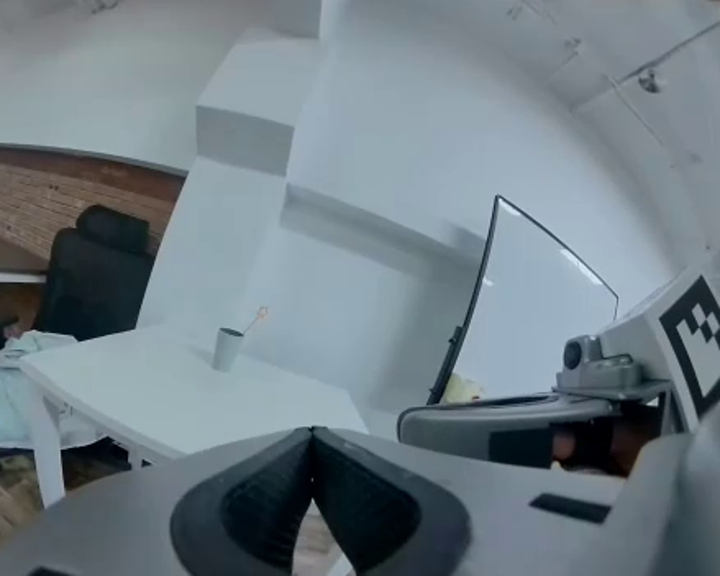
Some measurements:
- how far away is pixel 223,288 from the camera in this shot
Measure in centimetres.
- 84.3 cm
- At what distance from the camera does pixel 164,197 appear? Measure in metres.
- 0.967 m
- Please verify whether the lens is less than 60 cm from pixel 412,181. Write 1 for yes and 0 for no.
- 0
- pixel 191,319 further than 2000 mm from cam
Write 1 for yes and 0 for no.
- 0
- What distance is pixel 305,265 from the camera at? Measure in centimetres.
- 111.4 cm
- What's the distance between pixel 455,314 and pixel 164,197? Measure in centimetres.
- 159.5 cm
